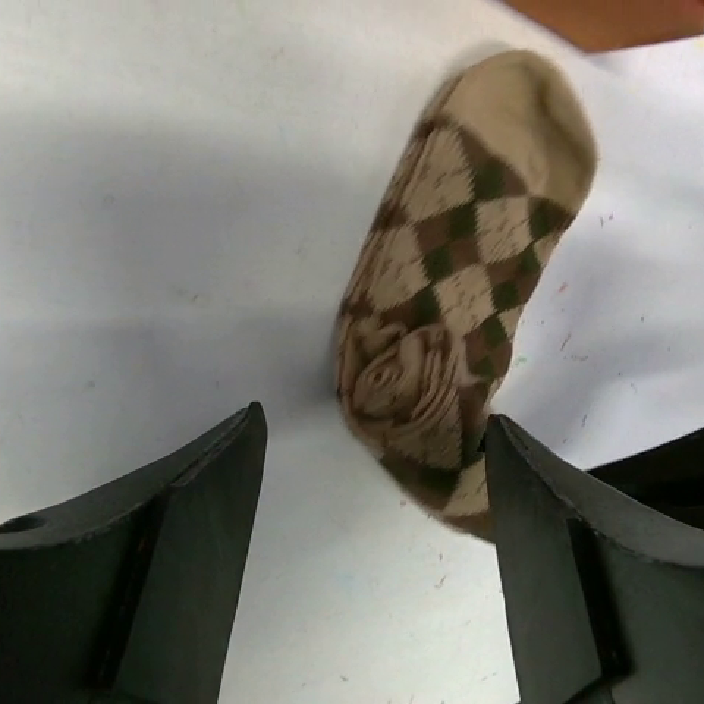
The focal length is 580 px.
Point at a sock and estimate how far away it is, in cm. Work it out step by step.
Pixel: (493, 176)
Opposite edges: (399, 482), (520, 52)
Span in the image = sqrt((520 - 399)^2 + (482 - 52)^2) = 447 px
Actual span ≈ 15.3 cm
Depth = focal length * actual span / span in the image = 580 * 15.3 / 447 = 19.9 cm
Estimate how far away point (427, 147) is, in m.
0.187
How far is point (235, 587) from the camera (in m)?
0.120
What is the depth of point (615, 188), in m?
0.260
